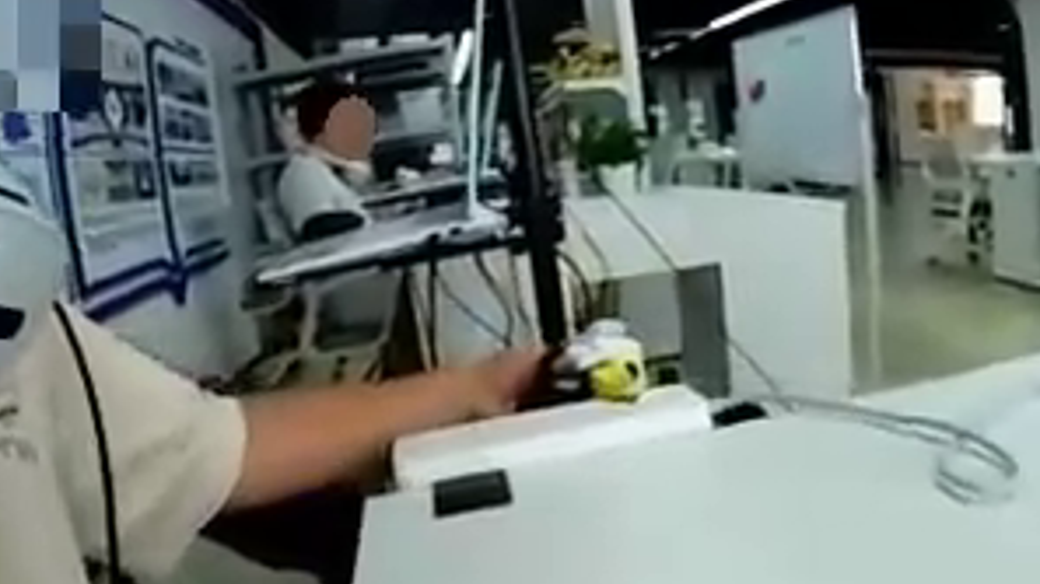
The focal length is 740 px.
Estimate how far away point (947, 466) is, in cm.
41.8
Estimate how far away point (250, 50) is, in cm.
446.3
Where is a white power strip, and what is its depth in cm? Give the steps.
Position in the image: (562, 431)
Edge pixels: (392, 467), (708, 404)
Span in pixels = √((708 - 392)² + (467 - 404)²) = 322 px
Physical span ≈ 22.5 cm
Depth = focal length · physical span / span in pixels = 740 · 22.5 / 322 = 51.7 cm
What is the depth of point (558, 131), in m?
3.35
